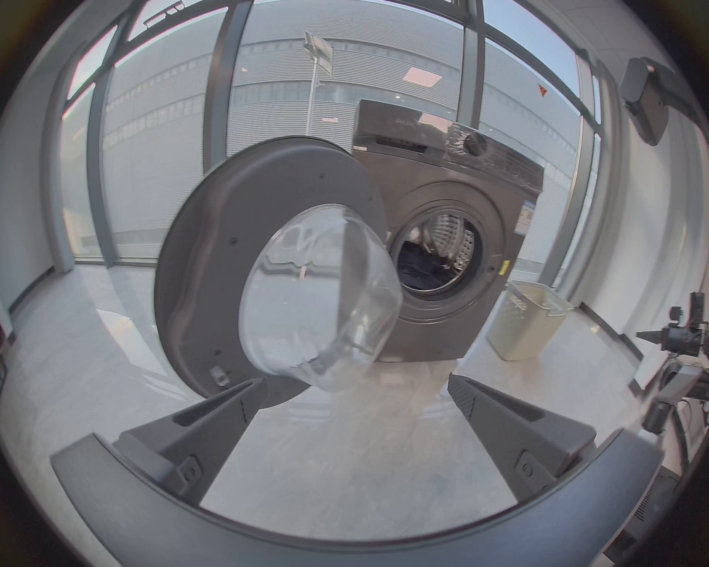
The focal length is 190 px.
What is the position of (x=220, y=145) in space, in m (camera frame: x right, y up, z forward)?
(-0.794, 0.809, 0.837)

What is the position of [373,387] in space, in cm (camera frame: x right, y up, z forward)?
(7.1, -38.9, 65.2)

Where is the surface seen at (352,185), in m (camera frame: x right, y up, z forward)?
(-0.003, 0.141, 0.262)

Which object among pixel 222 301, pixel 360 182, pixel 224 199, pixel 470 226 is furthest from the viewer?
pixel 470 226

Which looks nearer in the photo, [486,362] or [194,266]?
[194,266]

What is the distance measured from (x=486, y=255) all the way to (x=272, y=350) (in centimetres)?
62.2

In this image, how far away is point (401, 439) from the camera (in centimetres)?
48.7

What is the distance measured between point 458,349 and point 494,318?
0.346 metres

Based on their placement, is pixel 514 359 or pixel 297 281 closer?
pixel 297 281

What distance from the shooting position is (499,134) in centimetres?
85.5

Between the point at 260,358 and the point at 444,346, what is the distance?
2.366ft

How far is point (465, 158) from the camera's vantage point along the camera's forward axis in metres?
0.374

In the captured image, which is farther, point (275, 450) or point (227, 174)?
point (275, 450)

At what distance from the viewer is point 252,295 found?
184 mm

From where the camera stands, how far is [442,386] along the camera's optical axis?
666 millimetres

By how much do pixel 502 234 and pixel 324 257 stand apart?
0.571m

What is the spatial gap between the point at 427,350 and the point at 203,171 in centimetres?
149.3

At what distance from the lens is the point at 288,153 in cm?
16.1

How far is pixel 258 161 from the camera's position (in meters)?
0.143

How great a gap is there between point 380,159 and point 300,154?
28.5 cm

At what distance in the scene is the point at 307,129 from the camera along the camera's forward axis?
896 mm

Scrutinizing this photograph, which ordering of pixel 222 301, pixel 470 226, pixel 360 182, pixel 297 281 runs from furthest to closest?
pixel 470 226 > pixel 360 182 > pixel 297 281 > pixel 222 301

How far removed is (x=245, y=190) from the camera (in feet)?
0.459
